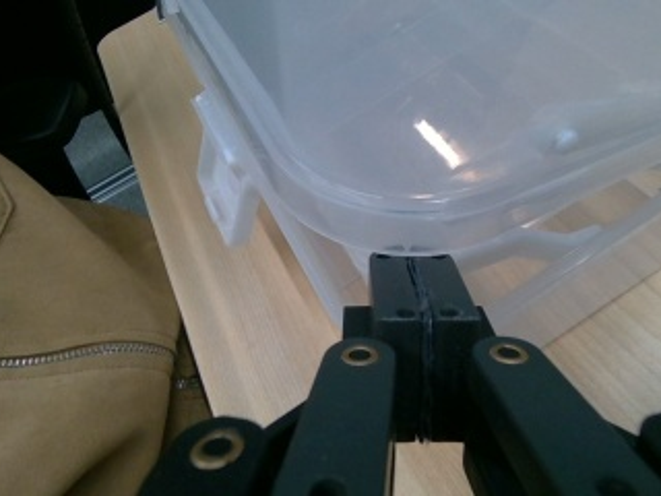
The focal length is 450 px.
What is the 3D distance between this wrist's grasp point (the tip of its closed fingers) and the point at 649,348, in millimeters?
167

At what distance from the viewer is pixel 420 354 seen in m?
0.080

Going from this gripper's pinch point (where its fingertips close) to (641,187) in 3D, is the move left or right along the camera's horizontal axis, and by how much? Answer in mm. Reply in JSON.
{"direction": "right", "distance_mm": 160}

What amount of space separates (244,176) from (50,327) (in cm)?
13.4

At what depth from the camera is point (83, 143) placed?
1.613m

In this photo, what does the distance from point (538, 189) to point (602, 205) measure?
6.93 inches

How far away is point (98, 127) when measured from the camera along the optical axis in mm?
1643

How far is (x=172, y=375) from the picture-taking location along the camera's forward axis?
0.286 m

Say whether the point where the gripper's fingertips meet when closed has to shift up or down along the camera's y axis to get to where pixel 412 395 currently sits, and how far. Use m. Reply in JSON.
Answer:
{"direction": "down", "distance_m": 0.020}

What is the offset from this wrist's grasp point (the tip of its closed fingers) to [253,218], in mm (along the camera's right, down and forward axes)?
(-59, -22, 128)

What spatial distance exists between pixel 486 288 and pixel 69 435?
0.216m

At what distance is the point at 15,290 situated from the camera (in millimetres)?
266

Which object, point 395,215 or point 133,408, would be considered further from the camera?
point 133,408

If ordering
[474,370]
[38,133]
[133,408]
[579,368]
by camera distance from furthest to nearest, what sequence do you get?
[38,133] → [133,408] → [579,368] → [474,370]

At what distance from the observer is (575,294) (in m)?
0.189

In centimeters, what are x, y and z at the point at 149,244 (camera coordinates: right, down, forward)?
(-13.3, -0.2, 34.6)

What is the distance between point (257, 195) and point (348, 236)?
11.8 cm

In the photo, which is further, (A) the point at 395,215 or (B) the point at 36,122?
(B) the point at 36,122

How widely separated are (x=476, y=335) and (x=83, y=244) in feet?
0.944

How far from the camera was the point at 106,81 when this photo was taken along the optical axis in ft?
1.675

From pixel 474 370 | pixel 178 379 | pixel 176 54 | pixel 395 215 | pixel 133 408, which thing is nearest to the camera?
pixel 474 370

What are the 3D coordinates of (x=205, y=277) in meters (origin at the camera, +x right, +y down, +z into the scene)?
(-0.083, 0.020, 0.311)

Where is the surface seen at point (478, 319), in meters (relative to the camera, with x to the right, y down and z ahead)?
(0.027, 0.013, 0.079)

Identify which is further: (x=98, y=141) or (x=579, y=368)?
(x=98, y=141)

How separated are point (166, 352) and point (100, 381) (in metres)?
0.048

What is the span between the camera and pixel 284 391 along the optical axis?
0.819ft

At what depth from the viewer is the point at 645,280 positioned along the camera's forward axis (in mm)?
218
